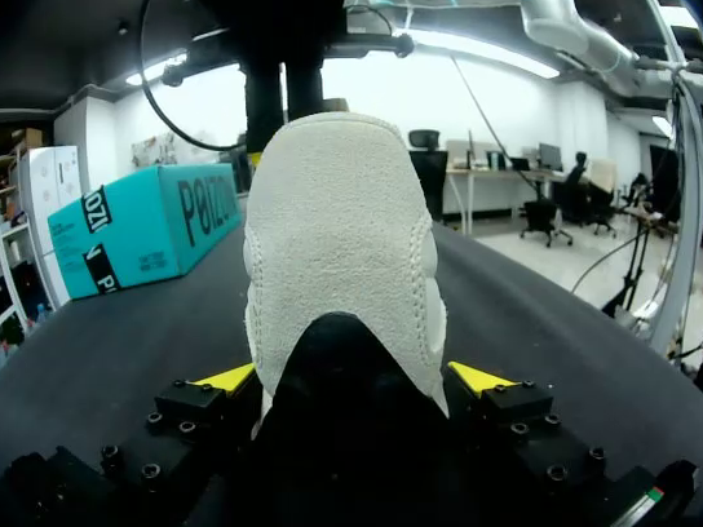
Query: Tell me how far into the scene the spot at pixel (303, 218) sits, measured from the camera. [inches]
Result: Roughly 3.2 in.
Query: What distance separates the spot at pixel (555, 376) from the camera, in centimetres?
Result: Estimated at 11.2 cm.
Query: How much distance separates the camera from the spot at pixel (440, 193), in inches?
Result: About 82.4 in.
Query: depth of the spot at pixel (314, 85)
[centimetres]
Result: Estimated at 12.7 cm.
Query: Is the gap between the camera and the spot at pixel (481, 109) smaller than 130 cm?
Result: Nope.
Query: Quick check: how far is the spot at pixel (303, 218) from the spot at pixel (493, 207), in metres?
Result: About 4.056 m.
